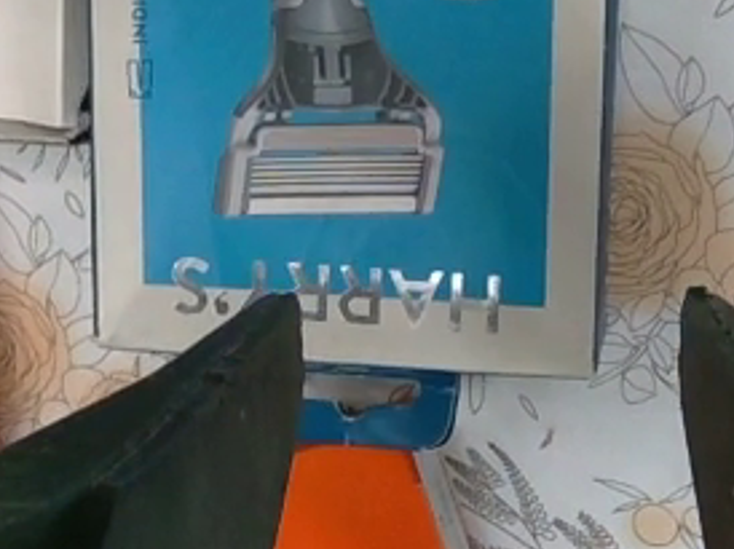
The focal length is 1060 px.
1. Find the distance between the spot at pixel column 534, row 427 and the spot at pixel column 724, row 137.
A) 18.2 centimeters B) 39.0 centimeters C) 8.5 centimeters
C
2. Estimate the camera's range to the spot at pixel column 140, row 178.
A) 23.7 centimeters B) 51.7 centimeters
A
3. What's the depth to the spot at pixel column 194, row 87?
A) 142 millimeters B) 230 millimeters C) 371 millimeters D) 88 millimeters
B
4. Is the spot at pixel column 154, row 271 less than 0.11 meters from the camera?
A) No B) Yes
A
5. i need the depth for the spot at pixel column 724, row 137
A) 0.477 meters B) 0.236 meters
B
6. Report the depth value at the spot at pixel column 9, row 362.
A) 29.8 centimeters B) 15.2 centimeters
A
